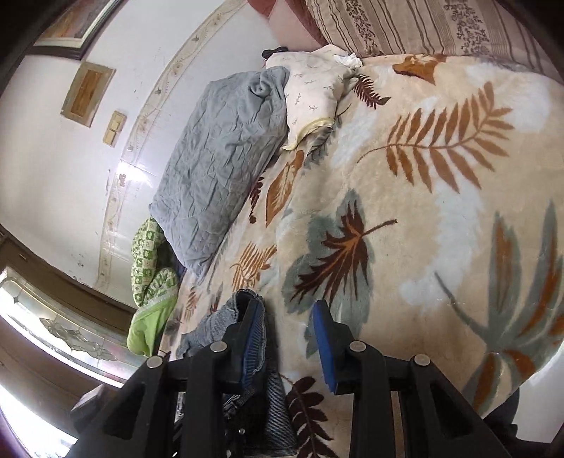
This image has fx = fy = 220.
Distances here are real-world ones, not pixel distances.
Kindly provide the distance between the spot at (357, 300) and the spot at (376, 276). Use a full sentence. -> The distance of the spot at (357, 300) from the spot at (376, 276) is about 2.5 cm.
How far into the scene is the spot at (376, 276), counting from the camera? Use a full sentence. -> The spot at (376, 276) sits 16.2 cm from the camera.
Which has the lower depth value, the spot at (305, 66) or the spot at (357, 300)? Use a full sentence. -> Of the spot at (305, 66) and the spot at (357, 300), nearest the camera position is the spot at (357, 300).
what's the real distance the spot at (286, 72) to the spot at (150, 316)
Use a full sentence. -> The direct distance between the spot at (286, 72) and the spot at (150, 316) works out to 92.6 cm.
From the spot at (222, 359), how far is the spot at (300, 82)? Use a full sentence. -> The 3D distance between the spot at (222, 359) and the spot at (300, 82) comes to 48.2 cm.
Depth reading at the spot at (300, 82)? Use a full sentence. -> From the viewpoint of this photo, the spot at (300, 82) is 35.3 cm away.
Determine whether the spot at (150, 316) or the spot at (286, 72) is closer to the camera. Use a full sentence. -> The nearer to the camera, of the spot at (150, 316) and the spot at (286, 72), is the spot at (286, 72).
